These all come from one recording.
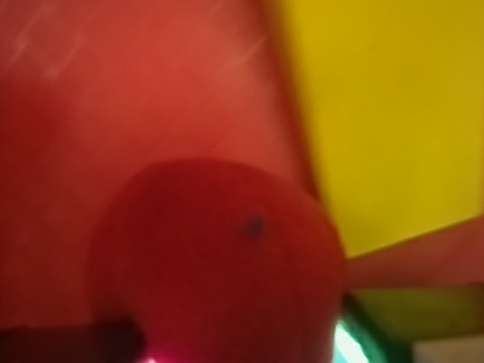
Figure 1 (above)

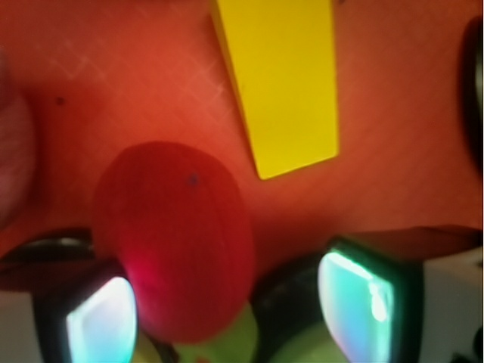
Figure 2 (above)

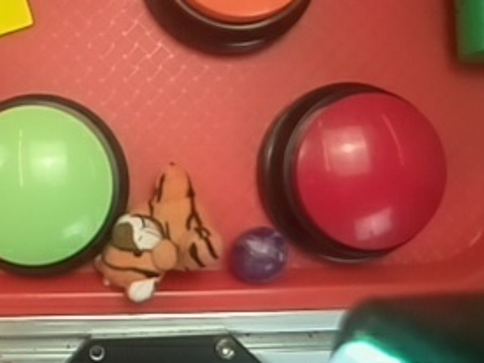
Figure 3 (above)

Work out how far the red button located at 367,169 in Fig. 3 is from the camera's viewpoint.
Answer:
approx. 26.8 centimetres
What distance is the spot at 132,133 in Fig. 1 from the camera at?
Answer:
approx. 7.5 centimetres
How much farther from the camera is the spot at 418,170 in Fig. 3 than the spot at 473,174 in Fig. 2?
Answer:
17.8 centimetres
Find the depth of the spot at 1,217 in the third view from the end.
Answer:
approx. 7.7 centimetres
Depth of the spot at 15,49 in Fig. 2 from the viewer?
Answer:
approx. 7.5 centimetres
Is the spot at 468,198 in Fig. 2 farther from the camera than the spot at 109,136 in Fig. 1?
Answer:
yes
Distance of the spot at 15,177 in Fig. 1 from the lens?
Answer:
approx. 7.6 centimetres
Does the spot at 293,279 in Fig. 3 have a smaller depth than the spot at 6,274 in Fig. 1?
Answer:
no
